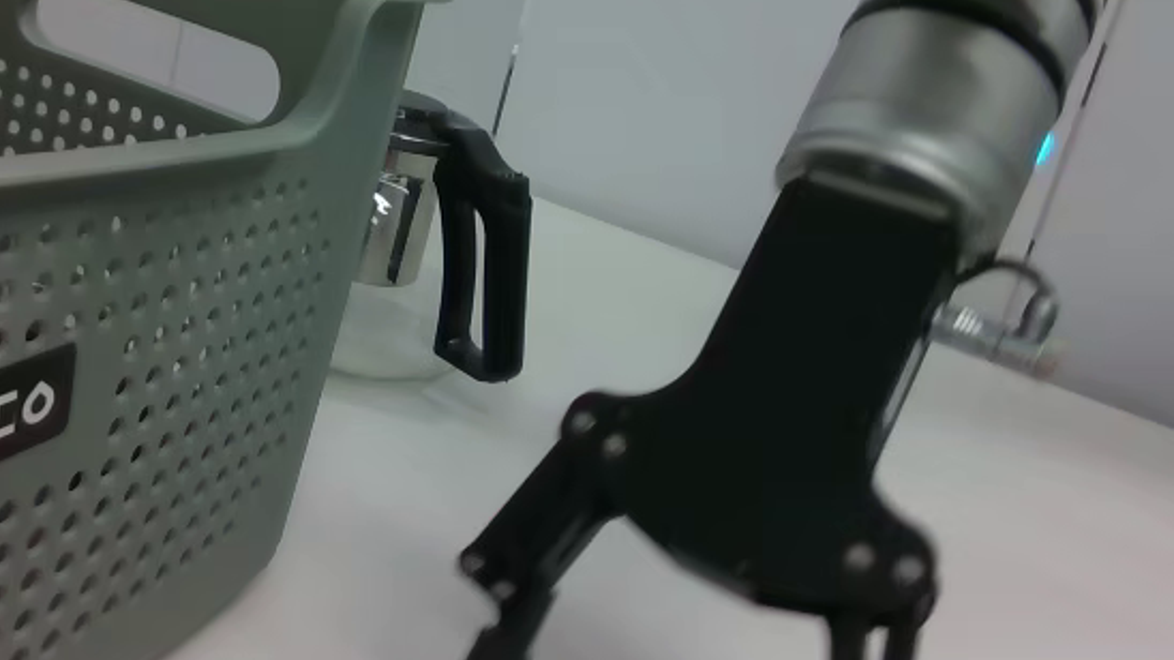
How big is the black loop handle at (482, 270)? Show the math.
True size ≈ 11.0 cm
Endpoints: (480, 128), (485, 379)
Size in the image = √((485 - 480)² + (379 - 128)²) = 251 px
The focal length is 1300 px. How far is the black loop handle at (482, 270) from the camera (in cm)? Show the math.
Distance = focal length · true size / size in the image = 1300 · 11.0 / 251 = 57.0 cm
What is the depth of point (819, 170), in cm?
34.2
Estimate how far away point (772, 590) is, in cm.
29.2
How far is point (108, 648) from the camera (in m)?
0.333
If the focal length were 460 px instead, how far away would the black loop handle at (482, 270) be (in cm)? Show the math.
Distance = focal length · true size / size in the image = 460 · 11.0 / 251 = 20.2 cm
